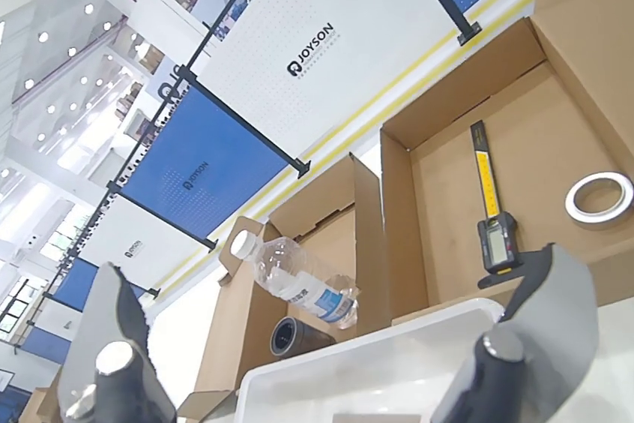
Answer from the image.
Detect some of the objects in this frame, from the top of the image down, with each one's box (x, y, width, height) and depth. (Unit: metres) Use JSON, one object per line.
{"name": "clear plastic bottle", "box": [231, 231, 128, 98], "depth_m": 0.391}
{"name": "black cylinder", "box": [271, 316, 65, 42], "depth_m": 0.429}

